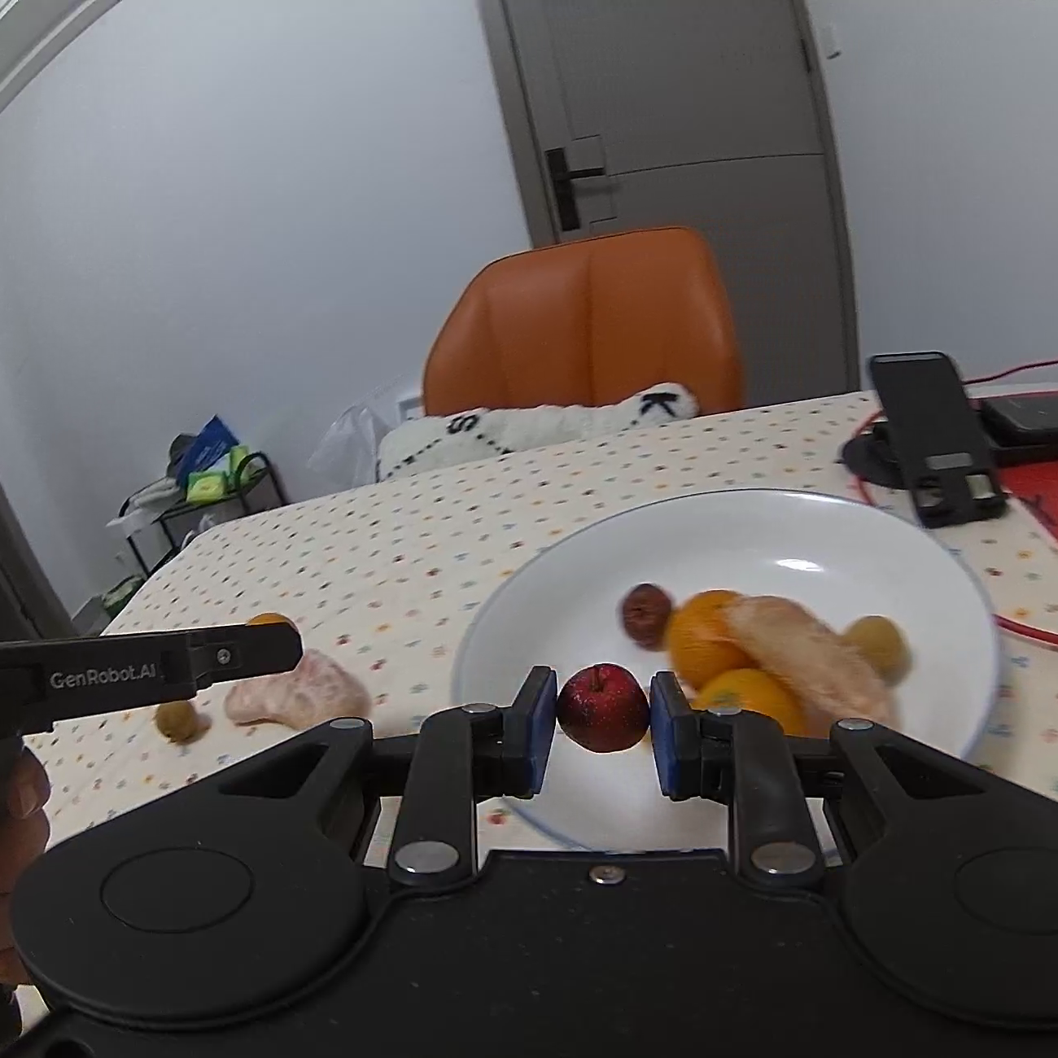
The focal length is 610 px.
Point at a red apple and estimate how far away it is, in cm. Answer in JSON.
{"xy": [600, 703], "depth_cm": 12.7}
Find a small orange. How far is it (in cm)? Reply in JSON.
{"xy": [749, 688], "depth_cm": 18.8}
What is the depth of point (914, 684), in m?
0.206
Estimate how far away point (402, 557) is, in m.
0.406
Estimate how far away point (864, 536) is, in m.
0.263
